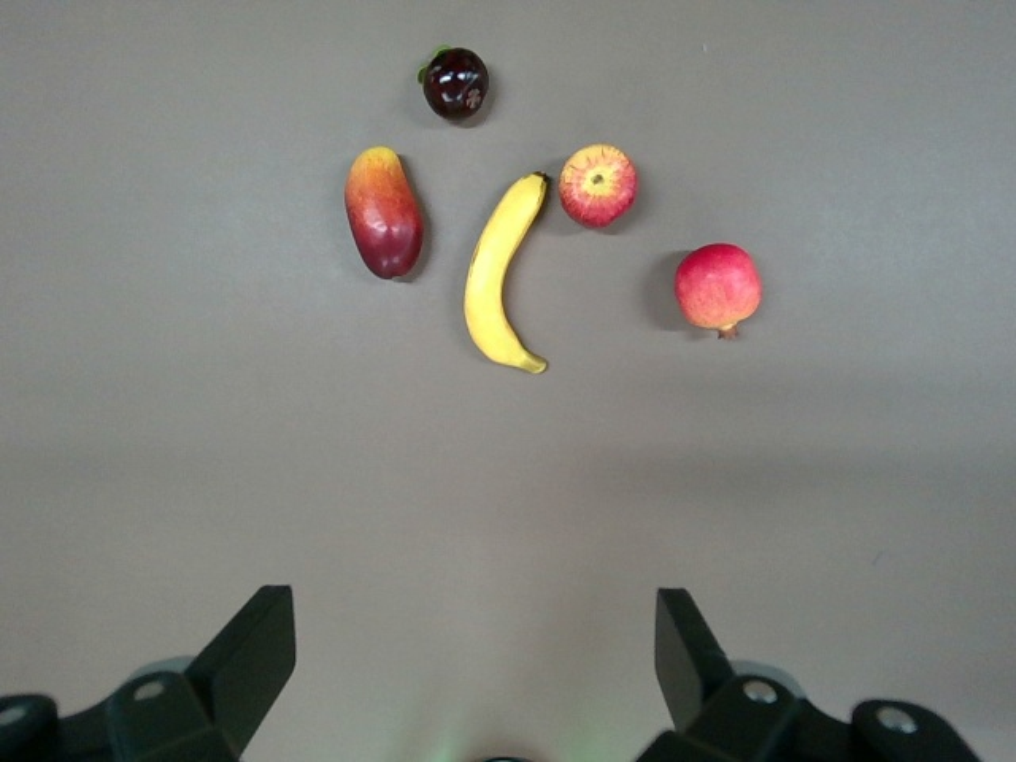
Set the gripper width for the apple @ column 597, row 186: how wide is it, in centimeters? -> 6.9 centimeters
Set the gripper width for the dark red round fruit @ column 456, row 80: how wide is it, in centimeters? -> 5.8 centimeters
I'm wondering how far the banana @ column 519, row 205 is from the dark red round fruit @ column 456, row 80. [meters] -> 0.122 meters
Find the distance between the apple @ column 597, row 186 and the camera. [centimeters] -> 54.0 centimeters
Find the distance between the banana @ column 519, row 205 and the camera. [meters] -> 0.572 meters
